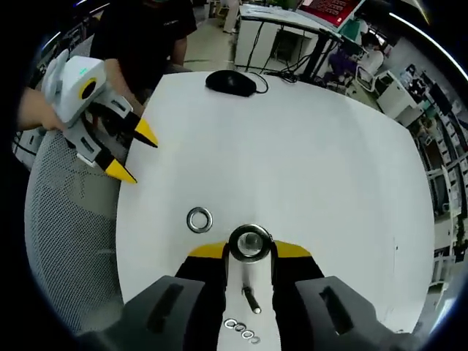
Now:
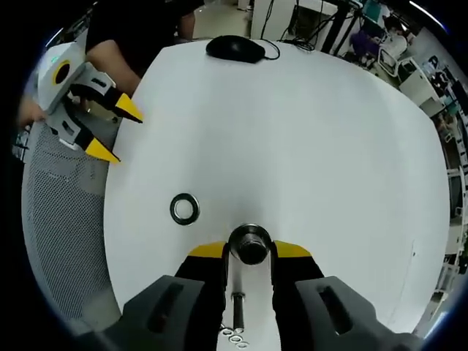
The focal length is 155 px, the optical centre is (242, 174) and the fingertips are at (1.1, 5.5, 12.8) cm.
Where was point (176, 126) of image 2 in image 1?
[186, 151]
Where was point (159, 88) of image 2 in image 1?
[167, 116]
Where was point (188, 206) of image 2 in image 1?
[203, 218]
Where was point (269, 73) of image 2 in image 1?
[260, 106]
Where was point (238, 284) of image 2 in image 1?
[247, 280]
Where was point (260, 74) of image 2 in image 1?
[253, 107]
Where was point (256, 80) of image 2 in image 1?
[250, 112]
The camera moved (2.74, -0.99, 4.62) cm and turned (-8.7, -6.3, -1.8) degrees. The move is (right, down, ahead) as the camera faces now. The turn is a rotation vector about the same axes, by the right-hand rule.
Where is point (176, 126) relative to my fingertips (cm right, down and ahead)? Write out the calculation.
In image 1: (186, 151)
Lens distortion: too large to triangulate
Depth by eye ≈ 18.7 cm
Right of the camera ≈ -8.9 cm
Down from the camera ≈ -6.6 cm
Offset = (right, down, depth) - fingertips = (-8.9, -6.6, 18.7) - (1.1, 5.5, 12.8) = (-10.0, -12.1, 5.9) cm
Is that point where the fingertips would close? no
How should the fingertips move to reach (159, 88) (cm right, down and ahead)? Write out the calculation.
In image 1: (167, 116)
Lens distortion: too large to triangulate
Depth by eye ≈ 20.7 cm
Right of the camera ≈ -14.3 cm
Down from the camera ≈ -14.8 cm
Offset = (right, down, depth) - fingertips = (-14.3, -14.8, 20.7) - (1.1, 5.5, 12.8) = (-15.4, -20.3, 7.9) cm
Is that point where the fingertips would close? no
